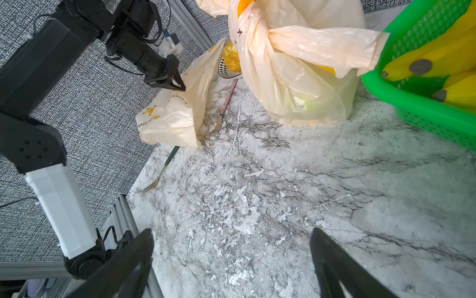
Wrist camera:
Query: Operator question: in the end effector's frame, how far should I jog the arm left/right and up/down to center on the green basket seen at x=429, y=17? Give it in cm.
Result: The sideways and vertical offset from the gripper's axis to the green basket seen at x=429, y=17 is 24.4 centimeters to the right and 12.8 centimeters up.
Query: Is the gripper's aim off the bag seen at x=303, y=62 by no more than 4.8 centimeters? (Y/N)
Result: N.
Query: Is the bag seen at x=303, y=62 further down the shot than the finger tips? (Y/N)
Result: N.
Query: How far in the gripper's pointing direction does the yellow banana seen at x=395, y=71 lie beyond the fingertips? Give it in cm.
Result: The yellow banana seen at x=395, y=71 is 14.2 centimeters ahead.
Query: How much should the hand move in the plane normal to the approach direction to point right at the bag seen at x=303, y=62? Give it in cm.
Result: Aligning the claw with the bag seen at x=303, y=62 in the tool frame takes 8.4 centimeters to the right and 8.1 centimeters up.
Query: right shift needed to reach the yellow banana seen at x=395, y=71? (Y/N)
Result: Y.
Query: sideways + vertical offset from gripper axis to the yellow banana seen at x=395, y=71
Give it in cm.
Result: Move 18.4 centimeters to the right and 7.3 centimeters up.
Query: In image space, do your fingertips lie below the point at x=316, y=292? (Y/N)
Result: N.
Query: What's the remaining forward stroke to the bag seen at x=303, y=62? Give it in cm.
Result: I'd say 15.9 centimeters.
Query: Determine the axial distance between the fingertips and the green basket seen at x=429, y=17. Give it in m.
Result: That'd be 0.191 meters.
